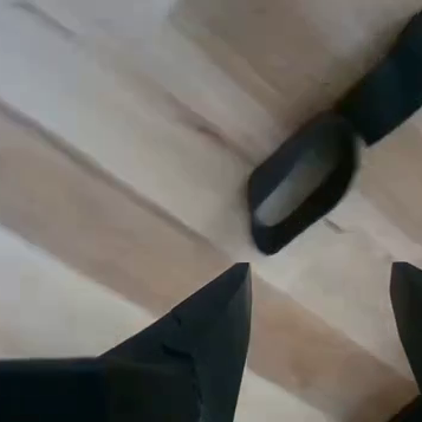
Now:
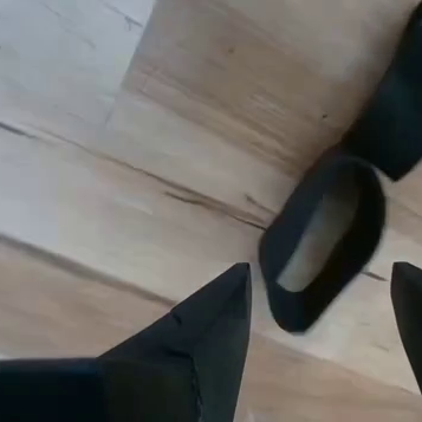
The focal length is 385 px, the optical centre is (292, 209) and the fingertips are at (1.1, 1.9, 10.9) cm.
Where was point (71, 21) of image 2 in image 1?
out of view
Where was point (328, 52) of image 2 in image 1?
[337, 31]
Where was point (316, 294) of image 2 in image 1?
[284, 229]
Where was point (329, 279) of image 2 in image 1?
[296, 220]
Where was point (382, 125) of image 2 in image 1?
[367, 101]
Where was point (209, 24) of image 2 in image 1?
out of view
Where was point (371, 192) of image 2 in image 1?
[348, 156]
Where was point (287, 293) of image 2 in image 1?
[263, 226]
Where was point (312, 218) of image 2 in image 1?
[295, 166]
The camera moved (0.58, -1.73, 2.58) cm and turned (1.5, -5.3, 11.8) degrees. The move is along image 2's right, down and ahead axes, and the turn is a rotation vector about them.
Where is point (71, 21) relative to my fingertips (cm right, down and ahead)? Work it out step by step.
Same point in image 1: out of view, so can't triangulate
Depth by eye ≈ 9.9 cm
Right of the camera = (x - centre x) × depth / focal length = (71 - 292) × 9.9 / 385 = -5.7 cm
Down from the camera = (y - centre y) × depth / focal length = (21 - 209) × 9.9 / 385 = -4.8 cm
From the fingertips = (right, down, depth) - fingertips = (-5.7, -4.8, 9.9) - (1.1, 1.9, 10.9) = (-6.8, -6.7, -1.0) cm
Is that point where the fingertips would close? no
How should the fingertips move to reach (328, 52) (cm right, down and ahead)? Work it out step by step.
Same point in image 1: (337, 31)
Lens distortion: small, but the parallax is too slight for a reliable depth
Depth by eye ≈ 10.8 cm
Right of the camera = (x - centre x) × depth / focal length = (328 - 292) × 10.8 / 385 = 1.0 cm
Down from the camera = (y - centre y) × depth / focal length = (52 - 209) × 10.8 / 385 = -4.4 cm
From the fingertips = (right, down, depth) - fingertips = (1.0, -4.4, 10.8) - (1.1, 1.9, 10.9) = (-0.1, -6.3, -0.1) cm
Is that point where the fingertips would close? no
